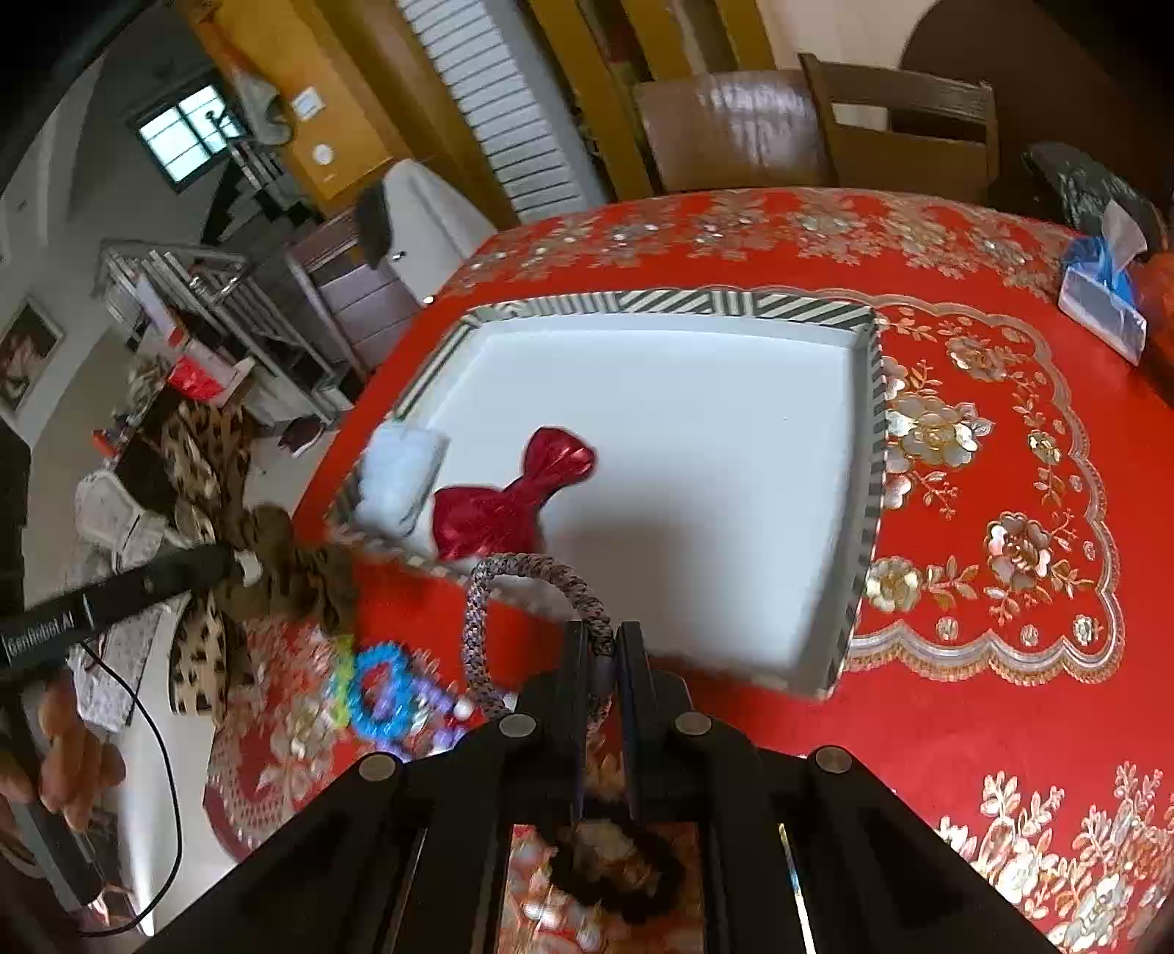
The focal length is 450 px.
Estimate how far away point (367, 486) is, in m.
0.281
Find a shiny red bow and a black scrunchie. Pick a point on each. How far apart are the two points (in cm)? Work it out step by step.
Shiny red bow: at (475, 521), depth ≈ 24.7 cm
Black scrunchie: at (637, 905), depth ≈ 14.0 cm
Offset across the image ≈ 18.4 cm
Depth offset = 24.7 - 14.0 = 10.7 cm
Straight-line distance = √(offset across the image² + depth offset²) = √(18.4² + 10.7²) = 21.3 cm
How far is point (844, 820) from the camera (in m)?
0.051
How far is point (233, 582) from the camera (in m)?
0.146
